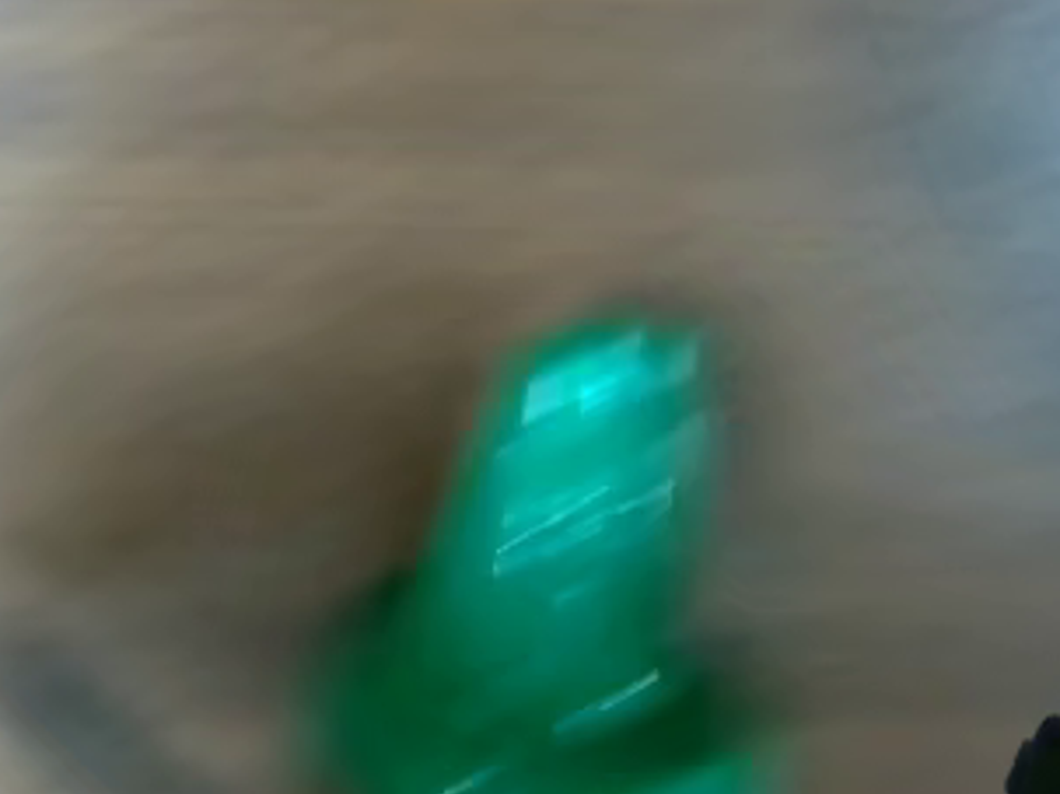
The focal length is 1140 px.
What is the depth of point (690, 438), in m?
0.115
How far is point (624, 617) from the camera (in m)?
0.110
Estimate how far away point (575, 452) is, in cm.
10.8
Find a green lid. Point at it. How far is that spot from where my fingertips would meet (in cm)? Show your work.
Where the fingertips would meet: pixel (407, 792), depth ≈ 9.5 cm
Green lid: pixel (543, 753), depth ≈ 10.9 cm
Forward = object depth − fingertip depth = 10.9 − 9.5 = 1.4 cm
Right of the fingertips ≈ 1.3 cm
Down from the fingertips ≈ 0.1 cm
Straight-line distance = √(forward² + right² + down²) = √(1.4² + 1.3² + 0.1²) = 1.9 cm
